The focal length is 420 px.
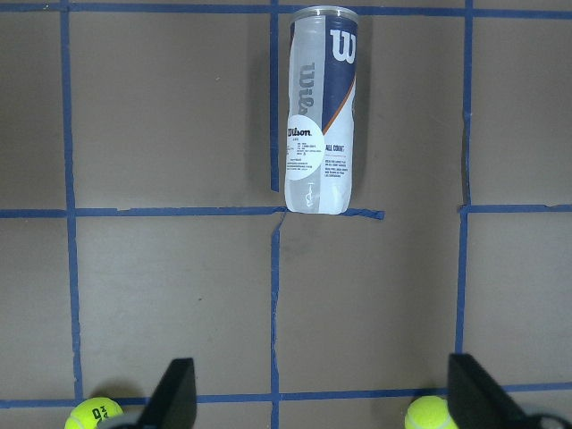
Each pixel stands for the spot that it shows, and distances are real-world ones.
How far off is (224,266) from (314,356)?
6.33 inches

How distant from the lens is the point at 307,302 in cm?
52.1

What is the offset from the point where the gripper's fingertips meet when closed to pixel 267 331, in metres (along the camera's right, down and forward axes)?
(-0.037, 0.087, 0.361)

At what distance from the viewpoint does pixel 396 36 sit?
1.642 ft

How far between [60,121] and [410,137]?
1.378 ft

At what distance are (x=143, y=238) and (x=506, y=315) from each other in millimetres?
470

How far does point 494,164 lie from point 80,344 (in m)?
0.560

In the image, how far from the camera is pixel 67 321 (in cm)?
50.7

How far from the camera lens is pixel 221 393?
0.524 meters

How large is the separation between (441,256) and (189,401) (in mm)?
450

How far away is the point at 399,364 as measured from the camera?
1.750 ft

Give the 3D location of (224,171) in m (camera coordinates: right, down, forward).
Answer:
(-0.075, -0.054, 0.503)

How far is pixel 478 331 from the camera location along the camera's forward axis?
0.535m

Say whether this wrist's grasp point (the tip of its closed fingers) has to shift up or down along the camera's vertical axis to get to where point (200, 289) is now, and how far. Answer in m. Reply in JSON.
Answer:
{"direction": "down", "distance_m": 0.033}

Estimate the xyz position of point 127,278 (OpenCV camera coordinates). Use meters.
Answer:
(-0.195, 0.076, 0.506)

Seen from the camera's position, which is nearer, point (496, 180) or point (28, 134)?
point (28, 134)

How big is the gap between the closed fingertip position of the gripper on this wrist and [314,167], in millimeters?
299

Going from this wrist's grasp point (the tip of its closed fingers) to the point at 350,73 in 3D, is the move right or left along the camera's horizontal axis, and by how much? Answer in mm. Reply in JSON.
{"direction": "right", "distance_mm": 55}

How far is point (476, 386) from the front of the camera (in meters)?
0.123

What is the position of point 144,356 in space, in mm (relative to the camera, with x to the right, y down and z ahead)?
(-177, 174, 515)

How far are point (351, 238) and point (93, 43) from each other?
15.12 inches

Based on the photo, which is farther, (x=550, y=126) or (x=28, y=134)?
(x=550, y=126)

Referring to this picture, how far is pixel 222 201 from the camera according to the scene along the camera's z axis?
505 mm

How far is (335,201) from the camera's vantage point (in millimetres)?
442
